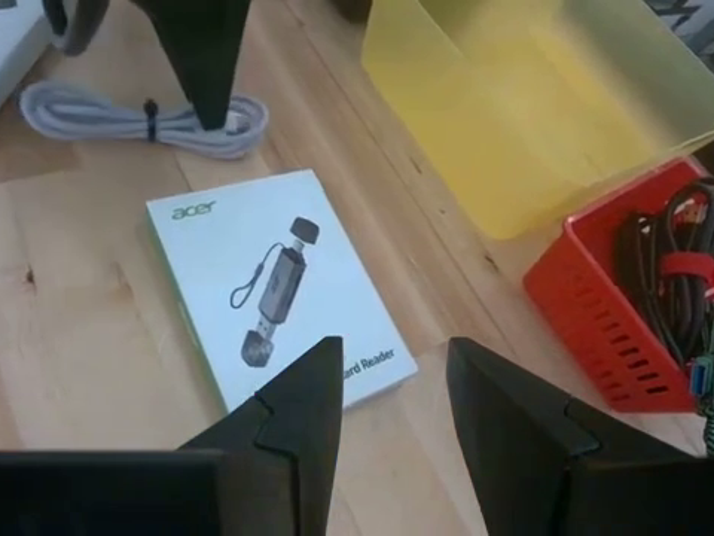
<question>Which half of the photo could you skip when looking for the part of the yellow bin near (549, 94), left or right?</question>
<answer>Left</answer>
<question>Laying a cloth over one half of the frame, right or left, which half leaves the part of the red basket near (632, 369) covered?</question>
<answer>Right</answer>
